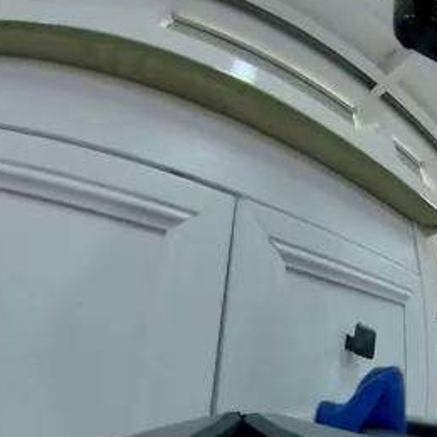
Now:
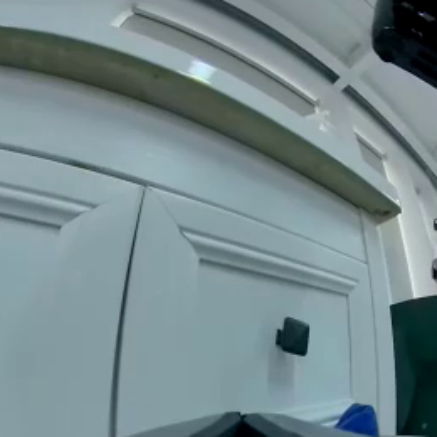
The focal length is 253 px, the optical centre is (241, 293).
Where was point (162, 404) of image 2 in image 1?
[250, 399]
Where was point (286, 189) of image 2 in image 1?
[350, 202]
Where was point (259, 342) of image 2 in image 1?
[331, 346]
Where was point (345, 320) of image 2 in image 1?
[402, 328]
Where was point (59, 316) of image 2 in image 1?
[161, 315]
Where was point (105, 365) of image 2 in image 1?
[202, 362]
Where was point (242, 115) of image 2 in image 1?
[315, 131]
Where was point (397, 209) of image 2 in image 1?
out of view
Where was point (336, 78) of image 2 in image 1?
[374, 84]
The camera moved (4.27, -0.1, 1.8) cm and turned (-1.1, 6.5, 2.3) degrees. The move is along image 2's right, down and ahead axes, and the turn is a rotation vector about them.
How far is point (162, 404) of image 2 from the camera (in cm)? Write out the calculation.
Match in image 1: (250, 399)
Lens distortion: too large to triangulate
Estimated depth ≈ 16.0 cm
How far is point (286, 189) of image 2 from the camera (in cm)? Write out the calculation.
Match in image 1: (350, 202)
Lens distortion: too large to triangulate
Estimated depth ≈ 27.7 cm
